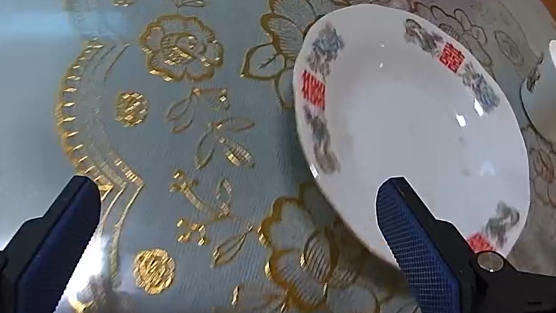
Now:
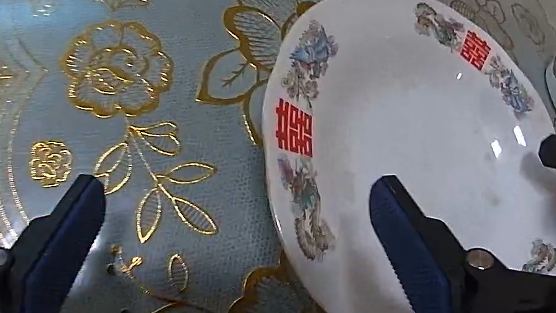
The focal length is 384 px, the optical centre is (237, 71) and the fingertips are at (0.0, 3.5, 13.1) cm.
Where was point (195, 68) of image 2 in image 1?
[240, 54]
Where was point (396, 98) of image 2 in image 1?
[387, 88]
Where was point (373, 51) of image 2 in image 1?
[371, 51]
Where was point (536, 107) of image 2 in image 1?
[501, 104]
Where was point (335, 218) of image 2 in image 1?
[340, 154]
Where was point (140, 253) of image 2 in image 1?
[196, 176]
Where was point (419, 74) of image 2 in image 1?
[406, 72]
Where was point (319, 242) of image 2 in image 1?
[330, 163]
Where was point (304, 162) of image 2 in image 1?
[319, 112]
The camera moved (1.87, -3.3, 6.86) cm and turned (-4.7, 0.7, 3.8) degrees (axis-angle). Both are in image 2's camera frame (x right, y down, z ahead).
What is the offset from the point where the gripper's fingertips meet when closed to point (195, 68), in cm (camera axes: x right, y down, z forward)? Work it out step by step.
In image 1: (240, 54)
Lens distortion: small
With the camera's turn undone = (240, 54) rotated by (4.7, -0.7, -3.8) degrees = (233, 22)
Parallax in y = 22 - 68 = -46 px
Pixels from centre = 22 - 71 = -49 px
Depth = (focal length * move down - pixels from centre * move ahead) / parallax = (384 * (-3.3) - (-49) * 6.86) / (-46) = (-1267.2 - (-336.14)) / (-46) = -931.06 / (-46) = 20.2 cm
Right of the camera = (x - centre x) * depth / focal length = (195 - 237) * 20.2 / 384 = -2.2 cm
Down from the camera = (y - centre y) * depth / focal length = (68 - 71) * 20.2 / 384 = -0.2 cm
From the fingertips = (right, down, depth) - fingertips = (-2.2, -0.2, 20.2) - (0.0, 3.5, 13.1) = (-2.2, -3.7, 7.1) cm
Is that point where the fingertips would close? no
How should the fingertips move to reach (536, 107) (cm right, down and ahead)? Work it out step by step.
In image 1: (501, 104)
Lens distortion: too large to triangulate
Depth by eye ≈ 19.2 cm
Right of the camera ≈ 19.4 cm
Down from the camera ≈ 2.4 cm
From the fingertips = (right, down, depth) - fingertips = (19.4, 2.4, 19.2) - (0.0, 3.5, 13.1) = (19.4, -1.1, 6.1) cm
Is that point where the fingertips would close? no
